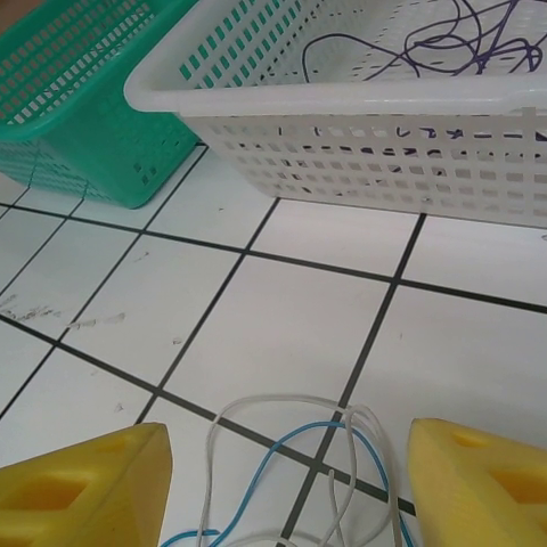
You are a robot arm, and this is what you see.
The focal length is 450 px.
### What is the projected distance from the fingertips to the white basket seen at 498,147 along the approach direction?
10.8 cm

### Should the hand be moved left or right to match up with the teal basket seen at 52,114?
Left

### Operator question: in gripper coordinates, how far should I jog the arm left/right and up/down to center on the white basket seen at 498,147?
Right by 8.2 cm and up by 4.1 cm

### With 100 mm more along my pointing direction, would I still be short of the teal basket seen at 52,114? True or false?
True

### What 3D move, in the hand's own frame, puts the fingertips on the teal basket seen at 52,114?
Left by 13.4 cm, up by 4.2 cm and forward by 20.6 cm

